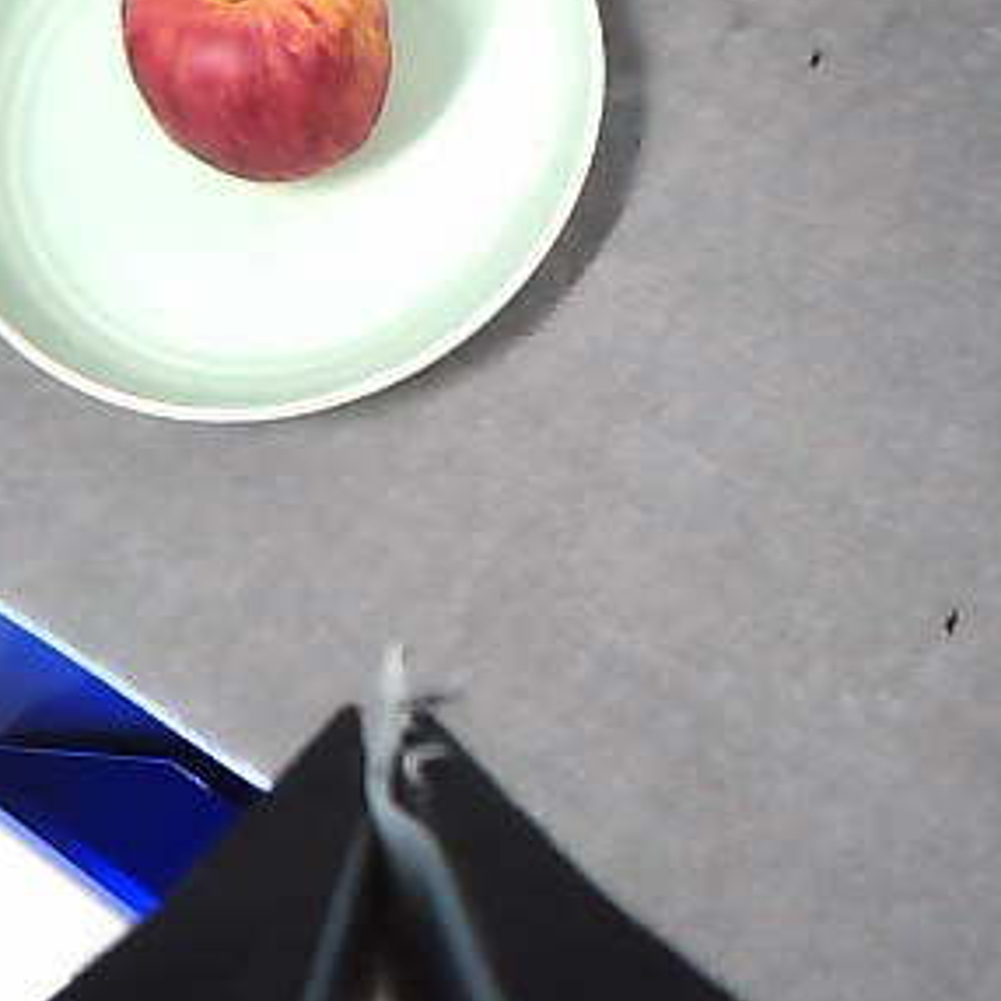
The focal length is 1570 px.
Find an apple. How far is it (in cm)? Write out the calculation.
Pixel: (257, 40)
Edge pixels: (124, 38), (390, 38)
Size in pixels = 390 - 124 = 266 px
Actual size ≈ 7.0 cm
Distance = focal length * actual size / size in pixels = 1570 * 7.0 / 266 = 41.3 cm
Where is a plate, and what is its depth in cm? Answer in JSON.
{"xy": [428, 204], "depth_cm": 45.3}
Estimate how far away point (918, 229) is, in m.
0.44
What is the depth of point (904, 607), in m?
0.41
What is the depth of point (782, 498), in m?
0.42
